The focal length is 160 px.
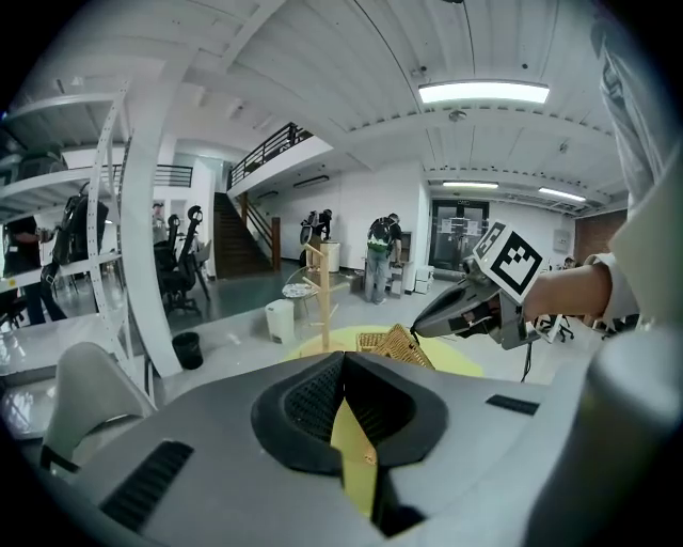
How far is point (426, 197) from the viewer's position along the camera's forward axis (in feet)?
11.533

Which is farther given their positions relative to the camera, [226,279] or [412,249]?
[412,249]

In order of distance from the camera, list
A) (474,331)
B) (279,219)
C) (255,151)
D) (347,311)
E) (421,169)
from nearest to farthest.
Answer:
(474,331) → (347,311) → (421,169) → (279,219) → (255,151)

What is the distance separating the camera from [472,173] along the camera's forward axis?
2673 mm

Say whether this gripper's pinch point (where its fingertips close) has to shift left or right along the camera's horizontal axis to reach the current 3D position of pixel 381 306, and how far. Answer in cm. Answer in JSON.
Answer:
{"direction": "right", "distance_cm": 67.8}

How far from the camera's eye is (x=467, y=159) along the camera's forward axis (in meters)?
2.313

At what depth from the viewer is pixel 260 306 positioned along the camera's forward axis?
177.3cm

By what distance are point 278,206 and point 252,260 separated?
2.444 metres

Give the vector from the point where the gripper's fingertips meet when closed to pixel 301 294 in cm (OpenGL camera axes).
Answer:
(-45.0, -19.5, -163.4)

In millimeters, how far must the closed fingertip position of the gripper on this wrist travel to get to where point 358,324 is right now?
2100

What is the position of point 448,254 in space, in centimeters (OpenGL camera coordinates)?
(356.3, 57.2, -475.4)

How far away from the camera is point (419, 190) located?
114.56 inches

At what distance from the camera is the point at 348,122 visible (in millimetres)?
1898

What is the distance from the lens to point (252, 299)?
190.9 centimetres

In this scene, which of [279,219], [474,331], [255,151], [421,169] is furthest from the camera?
[255,151]

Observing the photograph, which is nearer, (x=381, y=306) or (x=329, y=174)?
(x=381, y=306)

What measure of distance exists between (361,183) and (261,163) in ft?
9.989

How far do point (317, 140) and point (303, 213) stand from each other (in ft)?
7.456

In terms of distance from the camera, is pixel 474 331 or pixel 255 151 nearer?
pixel 474 331

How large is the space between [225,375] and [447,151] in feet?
14.563

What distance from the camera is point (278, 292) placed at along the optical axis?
2296 millimetres

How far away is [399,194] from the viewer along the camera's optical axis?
306.2cm

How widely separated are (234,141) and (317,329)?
7.503 meters

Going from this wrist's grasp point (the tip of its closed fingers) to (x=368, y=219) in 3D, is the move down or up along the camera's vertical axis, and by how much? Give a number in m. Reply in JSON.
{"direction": "up", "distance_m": 1.242}

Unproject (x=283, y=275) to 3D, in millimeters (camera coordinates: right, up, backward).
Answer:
(-1238, -66, -3318)

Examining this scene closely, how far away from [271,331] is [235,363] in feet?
1.560

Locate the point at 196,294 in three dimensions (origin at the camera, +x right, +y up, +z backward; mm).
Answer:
(-2020, -313, -1795)
